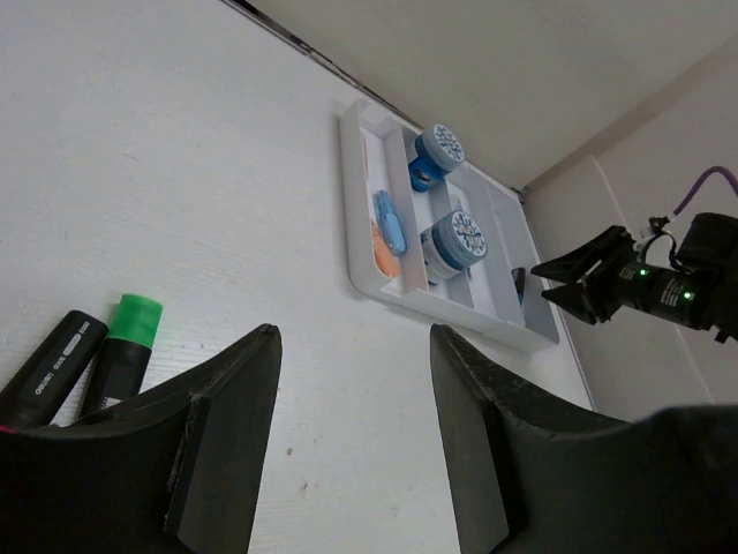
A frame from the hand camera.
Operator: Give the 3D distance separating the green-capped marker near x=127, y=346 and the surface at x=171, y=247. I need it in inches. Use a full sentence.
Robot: A string stretched from the green-capped marker near x=127, y=346 to the surface at x=171, y=247 would measure 3.6 in.
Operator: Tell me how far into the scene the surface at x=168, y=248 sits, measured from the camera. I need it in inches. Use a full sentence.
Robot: The surface at x=168, y=248 sits 13.1 in from the camera.
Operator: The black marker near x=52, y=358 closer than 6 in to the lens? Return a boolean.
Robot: false
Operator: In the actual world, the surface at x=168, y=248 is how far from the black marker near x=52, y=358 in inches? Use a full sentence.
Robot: In the real scene, the surface at x=168, y=248 and the black marker near x=52, y=358 are separated by 4.5 in, point to point.
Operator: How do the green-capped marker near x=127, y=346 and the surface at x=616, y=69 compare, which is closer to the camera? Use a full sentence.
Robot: Of the two, the green-capped marker near x=127, y=346 and the surface at x=616, y=69, the one nearest the camera is the green-capped marker near x=127, y=346.
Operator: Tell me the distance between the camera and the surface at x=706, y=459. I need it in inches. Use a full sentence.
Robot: The depth of the surface at x=706, y=459 is 1.3 in.
